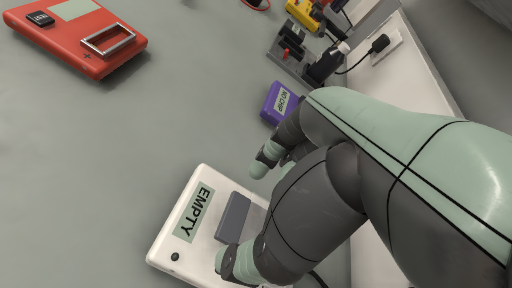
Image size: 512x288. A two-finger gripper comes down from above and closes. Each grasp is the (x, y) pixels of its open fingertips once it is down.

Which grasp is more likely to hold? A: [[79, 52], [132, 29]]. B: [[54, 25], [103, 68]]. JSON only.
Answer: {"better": "A", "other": "slips"}

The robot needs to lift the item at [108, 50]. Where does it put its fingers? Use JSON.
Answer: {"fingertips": [[90, 27], [130, 54]]}

